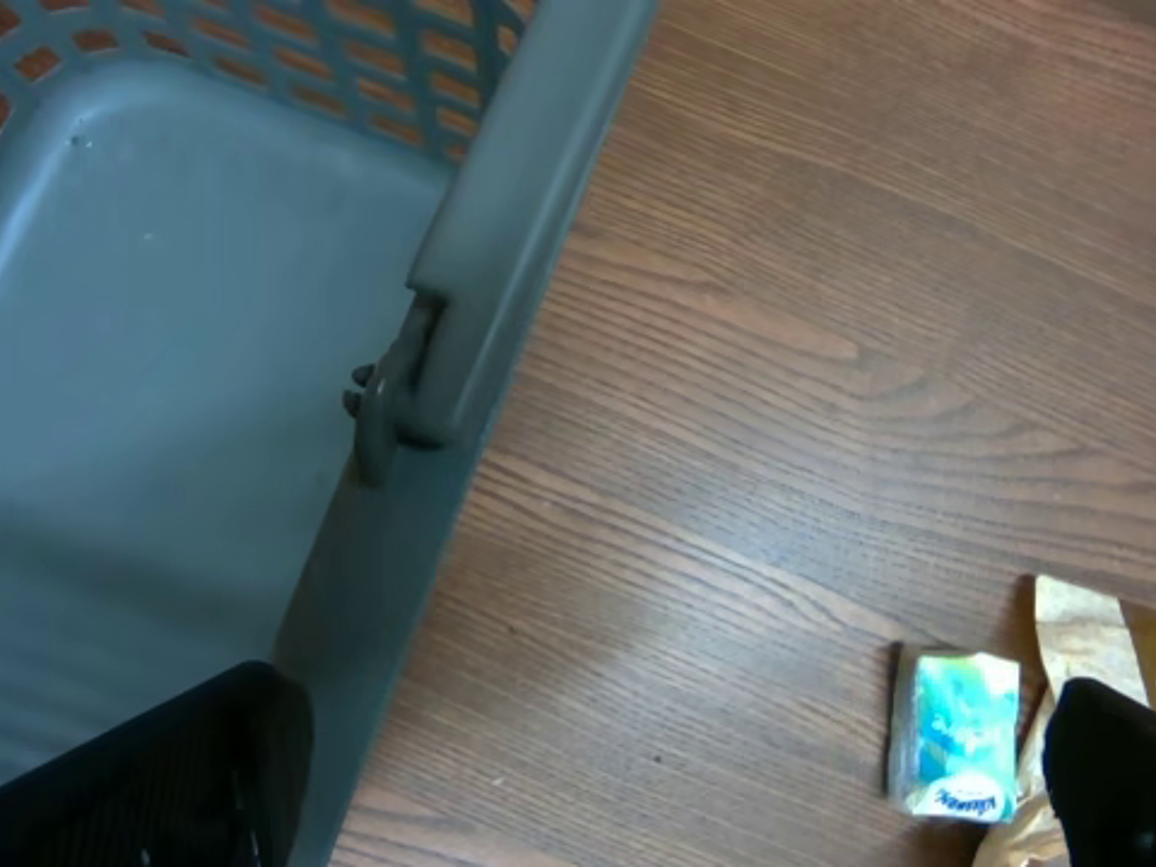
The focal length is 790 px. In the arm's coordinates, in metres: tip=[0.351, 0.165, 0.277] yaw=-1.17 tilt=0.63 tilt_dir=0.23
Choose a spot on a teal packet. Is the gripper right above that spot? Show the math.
Teal packet: pixel (952, 689)
Where the gripper would land: (592, 599)
Error right in the image ≈ 0.163 m
Error up in the image ≈ -0.038 m
Image right, in the arm's axes = (cos(yaw), sin(yaw)) = (cos(-1.17), sin(-1.17)) = (0.390, -0.921)
Image up, in the arm's axes = (-sin(yaw), cos(yaw)) = (0.921, 0.390)
Move = error right × image right + error up × image up = 0.163 × (0.390, -0.921) + (-0.038) × (0.921, 0.390) = (0.029, -0.165) m
Target = tip + move = (0.351, 0.165) + (0.029, -0.165) = (0.380, 0.000) m
Distance to move = √(0.029² + (-0.165)²) = 0.168 m
Lined up (within 0.02 m)? 0.168 ≥ 0.02, so no
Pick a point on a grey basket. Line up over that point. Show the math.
Grey basket: pixel (193, 167)
Where the gripper would land: (592, 599)
Error right in the image ≈ -0.184 m
Error up in the image ≈ 0.191 m
Image right, in the arm's axes = (cos(yaw), sin(yaw)) = (cos(-1.17), sin(-1.17)) = (0.390, -0.921)
Image up, in the arm's axes = (-sin(yaw), cos(yaw)) = (0.921, 0.390)
Move = error right × image right + error up × image up = -0.184 × (0.390, -0.921) + 0.191 × (0.921, 0.390) = (0.104, 0.244) m
Target = tip + move = (0.351, 0.165) + (0.104, 0.244) = (0.455, 0.409) m
Distance to move = √(0.104² + 0.244²) = 0.265 m
Already lined up (within 0.02 m)? 0.265 ≥ 0.02, so no
